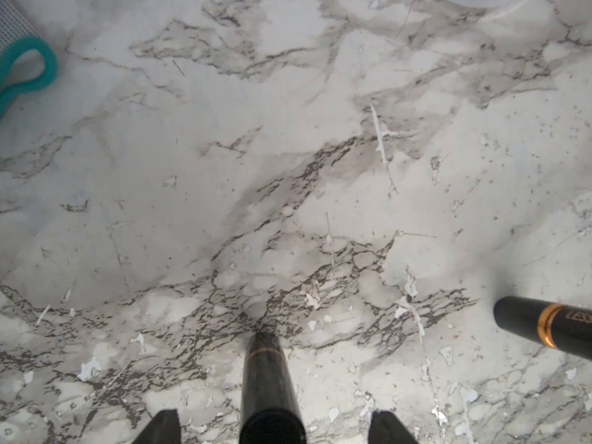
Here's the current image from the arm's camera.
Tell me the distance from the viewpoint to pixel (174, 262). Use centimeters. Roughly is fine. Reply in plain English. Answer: I'd say 15cm.
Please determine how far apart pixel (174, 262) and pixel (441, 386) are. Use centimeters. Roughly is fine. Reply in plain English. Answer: Roughly 16cm.
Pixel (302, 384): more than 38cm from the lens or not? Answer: no
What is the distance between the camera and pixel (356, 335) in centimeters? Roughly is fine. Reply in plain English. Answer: Approximately 17cm.
